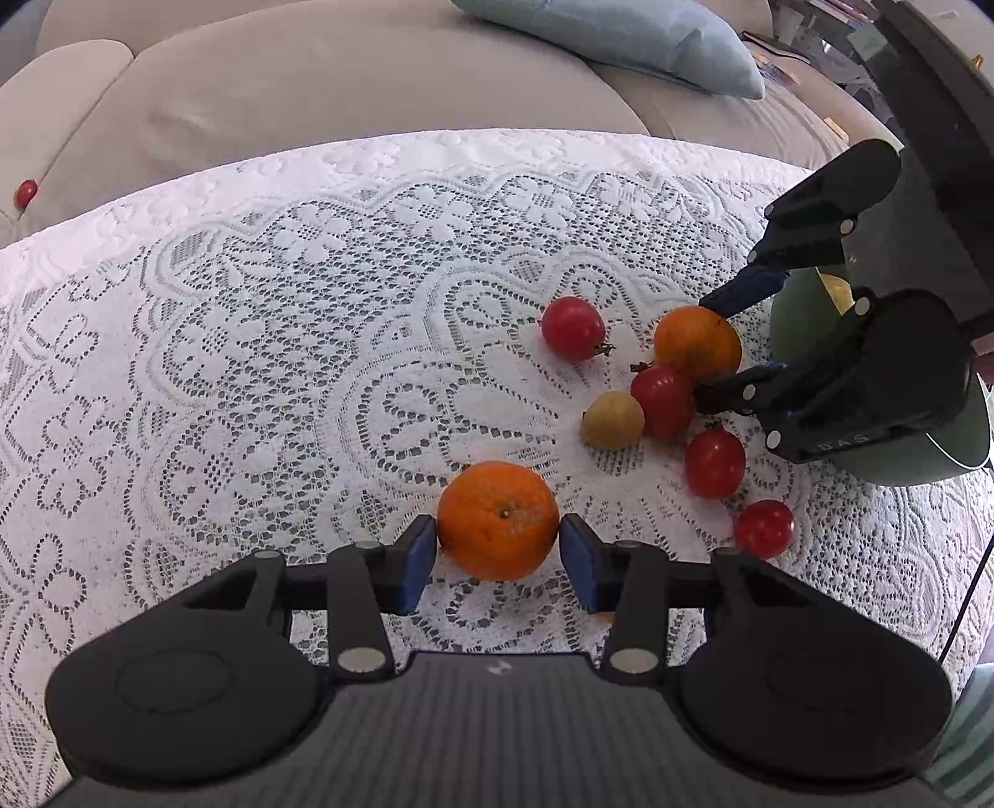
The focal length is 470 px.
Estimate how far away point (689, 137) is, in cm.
46.2
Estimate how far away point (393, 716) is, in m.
0.046
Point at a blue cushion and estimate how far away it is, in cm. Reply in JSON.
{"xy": [660, 37], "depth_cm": 43.2}
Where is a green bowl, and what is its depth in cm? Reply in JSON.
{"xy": [802, 315], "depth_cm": 20.3}
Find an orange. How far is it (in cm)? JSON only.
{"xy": [498, 511], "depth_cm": 14.9}
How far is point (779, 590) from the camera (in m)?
0.077
